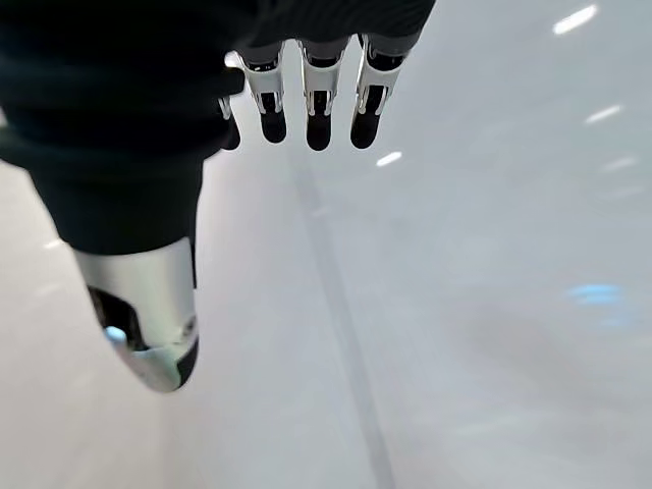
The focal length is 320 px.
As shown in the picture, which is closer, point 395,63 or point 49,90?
point 49,90

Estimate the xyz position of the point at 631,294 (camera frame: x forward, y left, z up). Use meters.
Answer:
(0.385, -0.385, -0.041)

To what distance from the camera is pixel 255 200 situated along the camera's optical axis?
76.6 cm

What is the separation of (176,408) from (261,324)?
33.6 cm

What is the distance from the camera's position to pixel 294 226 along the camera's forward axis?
729 mm

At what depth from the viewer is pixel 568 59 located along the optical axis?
1.586 feet

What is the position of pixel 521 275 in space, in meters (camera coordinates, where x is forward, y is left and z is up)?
(0.473, -0.308, -0.022)

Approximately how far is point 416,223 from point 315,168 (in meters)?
0.259

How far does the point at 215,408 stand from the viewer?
0.818 m

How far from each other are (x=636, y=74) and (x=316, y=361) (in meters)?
0.698

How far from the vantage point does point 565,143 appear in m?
0.470

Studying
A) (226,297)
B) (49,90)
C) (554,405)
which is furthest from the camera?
(226,297)

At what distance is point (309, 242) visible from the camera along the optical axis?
739mm

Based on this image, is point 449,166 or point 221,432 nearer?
point 449,166

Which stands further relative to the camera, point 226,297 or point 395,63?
point 226,297

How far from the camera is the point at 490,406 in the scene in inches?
18.09

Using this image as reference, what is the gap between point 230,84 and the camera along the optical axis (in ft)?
0.179

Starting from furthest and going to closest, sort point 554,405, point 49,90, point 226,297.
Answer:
point 226,297, point 554,405, point 49,90

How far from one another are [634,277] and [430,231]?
0.899 ft

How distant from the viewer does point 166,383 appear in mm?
132

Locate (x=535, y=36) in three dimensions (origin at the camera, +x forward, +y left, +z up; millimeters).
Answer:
(517, -363, 363)

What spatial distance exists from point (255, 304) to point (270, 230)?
0.178m

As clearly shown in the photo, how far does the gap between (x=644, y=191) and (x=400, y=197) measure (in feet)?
1.113
